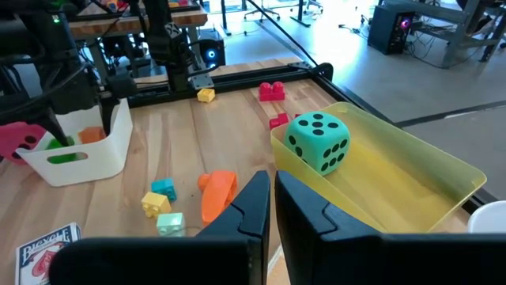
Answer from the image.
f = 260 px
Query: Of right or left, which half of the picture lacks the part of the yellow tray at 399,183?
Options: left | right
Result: left
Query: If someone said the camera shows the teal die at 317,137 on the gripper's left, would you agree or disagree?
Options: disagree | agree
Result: disagree
